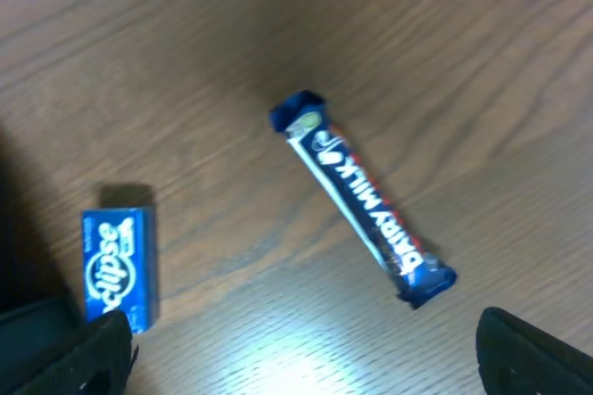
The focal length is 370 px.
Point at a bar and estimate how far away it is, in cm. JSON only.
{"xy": [362, 210], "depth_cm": 21.2}
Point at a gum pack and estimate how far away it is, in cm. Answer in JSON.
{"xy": [117, 265], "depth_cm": 22.5}
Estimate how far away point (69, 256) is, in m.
0.250
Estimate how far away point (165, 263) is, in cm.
24.6
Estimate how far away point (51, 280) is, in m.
0.251
